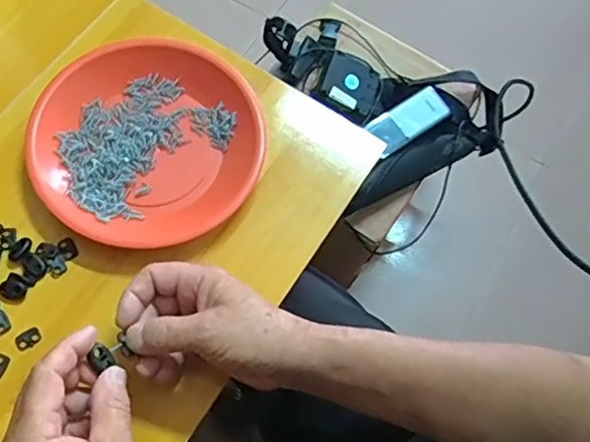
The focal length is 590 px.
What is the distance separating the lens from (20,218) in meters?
0.472

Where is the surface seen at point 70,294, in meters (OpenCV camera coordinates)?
(-0.179, 0.059, 0.457)

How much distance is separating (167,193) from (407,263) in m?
0.684

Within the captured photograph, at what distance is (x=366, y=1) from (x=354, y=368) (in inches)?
48.34

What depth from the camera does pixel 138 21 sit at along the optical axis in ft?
1.796

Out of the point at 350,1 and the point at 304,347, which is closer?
the point at 304,347

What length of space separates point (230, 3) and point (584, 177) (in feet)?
2.849

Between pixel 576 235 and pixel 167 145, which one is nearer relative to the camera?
pixel 167 145

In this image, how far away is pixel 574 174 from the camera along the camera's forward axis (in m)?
1.355

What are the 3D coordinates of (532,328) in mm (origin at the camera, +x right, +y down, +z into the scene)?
(427, 196, 1115)

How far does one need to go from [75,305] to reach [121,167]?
0.121 metres

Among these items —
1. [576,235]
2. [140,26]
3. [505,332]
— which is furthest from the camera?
[576,235]

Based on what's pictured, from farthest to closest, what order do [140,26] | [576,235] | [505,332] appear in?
[576,235] > [505,332] > [140,26]

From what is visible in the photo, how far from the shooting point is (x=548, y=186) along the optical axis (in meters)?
1.353

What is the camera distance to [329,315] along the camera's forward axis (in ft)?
1.869

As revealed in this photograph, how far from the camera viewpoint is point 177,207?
0.491m

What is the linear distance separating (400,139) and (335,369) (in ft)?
1.595

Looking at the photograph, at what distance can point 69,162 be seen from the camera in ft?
1.593

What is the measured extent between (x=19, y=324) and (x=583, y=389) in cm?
40.1

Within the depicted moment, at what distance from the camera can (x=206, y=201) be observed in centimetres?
49.2

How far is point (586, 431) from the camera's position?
39.4 cm

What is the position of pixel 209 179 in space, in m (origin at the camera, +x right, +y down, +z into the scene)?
(-0.074, -0.036, 0.502)
